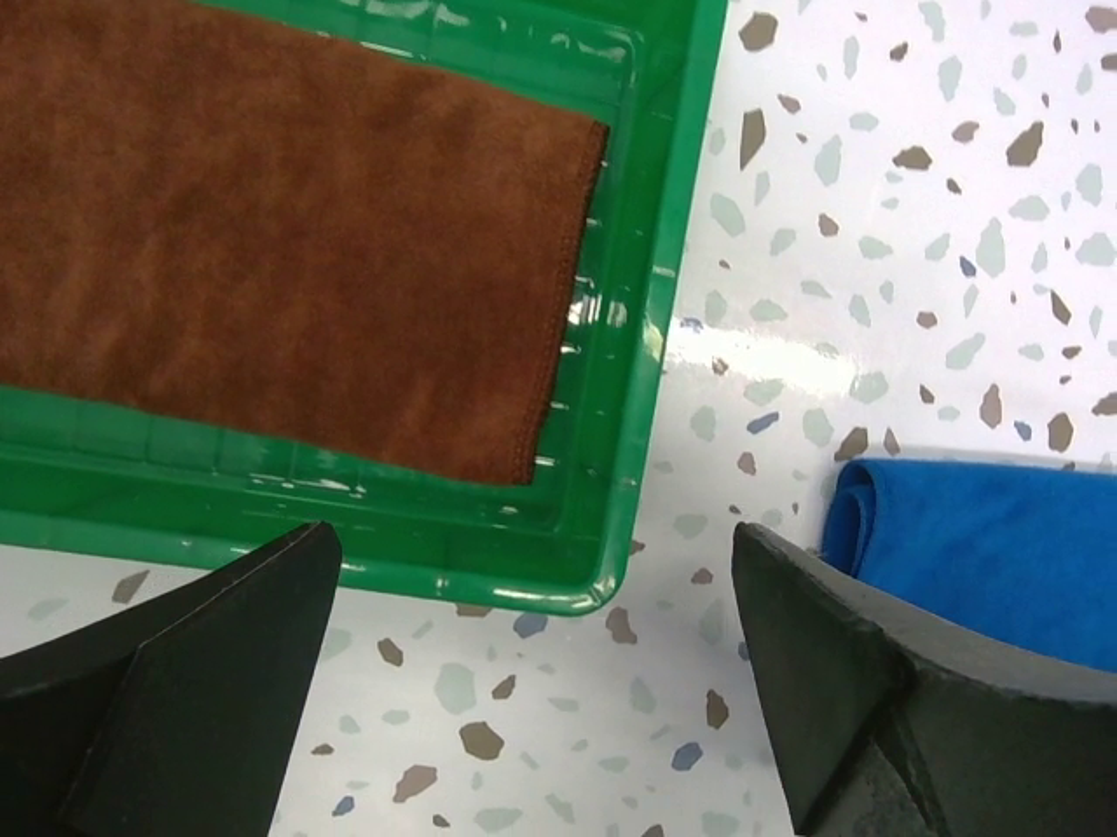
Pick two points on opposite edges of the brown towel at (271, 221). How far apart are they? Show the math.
Real size ≈ 15.0 cm
Endpoints: (229, 427), (310, 36)
Size in pixels = √((310 − 229)² + (427 − 36)²) = 399 px
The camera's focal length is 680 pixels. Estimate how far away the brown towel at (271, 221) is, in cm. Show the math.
Distance from the camera = focal length × real size ÷ size in pixels = 680 × 15.0 ÷ 399 = 25.6 cm
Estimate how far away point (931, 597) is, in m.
0.317
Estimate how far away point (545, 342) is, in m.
0.268
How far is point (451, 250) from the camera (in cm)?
26.3
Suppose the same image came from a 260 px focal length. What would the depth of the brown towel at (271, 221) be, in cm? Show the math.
Distance from the camera = focal length × real size ÷ size in pixels = 260 × 15.0 ÷ 399 = 9.8 cm
